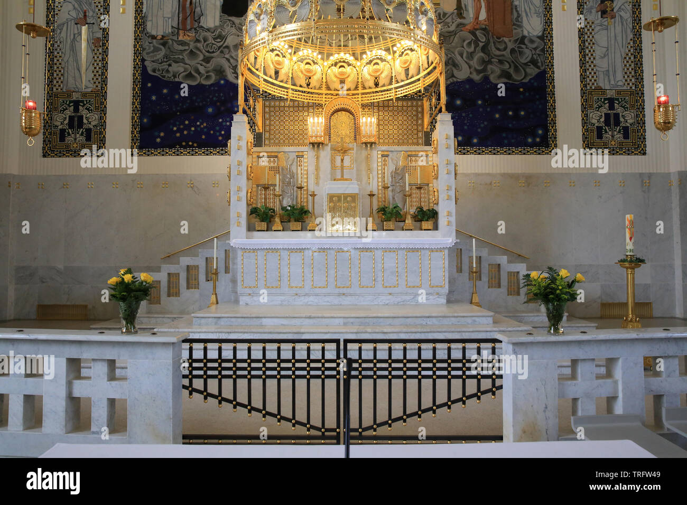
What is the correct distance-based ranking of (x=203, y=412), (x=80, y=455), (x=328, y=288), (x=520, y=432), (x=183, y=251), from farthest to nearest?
(x=183, y=251), (x=328, y=288), (x=203, y=412), (x=520, y=432), (x=80, y=455)

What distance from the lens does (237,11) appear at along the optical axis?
1355 cm

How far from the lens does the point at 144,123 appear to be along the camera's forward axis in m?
13.2

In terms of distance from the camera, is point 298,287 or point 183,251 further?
point 183,251

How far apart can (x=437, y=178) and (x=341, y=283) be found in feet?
10.7

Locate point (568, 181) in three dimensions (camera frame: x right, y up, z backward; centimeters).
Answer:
(642, 201, -1322)

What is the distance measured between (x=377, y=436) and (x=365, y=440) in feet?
0.95

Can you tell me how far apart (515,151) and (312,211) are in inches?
247

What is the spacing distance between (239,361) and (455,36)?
1218 cm

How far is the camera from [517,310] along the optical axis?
35.0 ft

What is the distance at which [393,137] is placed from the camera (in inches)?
507

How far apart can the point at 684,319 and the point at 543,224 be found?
4.38 m

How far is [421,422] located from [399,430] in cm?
36

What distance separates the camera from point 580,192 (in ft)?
43.2

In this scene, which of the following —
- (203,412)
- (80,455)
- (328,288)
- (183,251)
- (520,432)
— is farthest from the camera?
(183,251)

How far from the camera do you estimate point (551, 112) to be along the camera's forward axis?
43.5 ft

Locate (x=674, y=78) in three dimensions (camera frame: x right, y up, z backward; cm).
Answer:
(925, 485, -1297)

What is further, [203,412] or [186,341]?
[203,412]

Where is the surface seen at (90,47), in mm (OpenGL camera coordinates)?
(-7258, 5866, -13297)

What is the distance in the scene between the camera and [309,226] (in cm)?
1037

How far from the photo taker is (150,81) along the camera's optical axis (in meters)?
13.3

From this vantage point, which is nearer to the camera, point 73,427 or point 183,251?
point 73,427
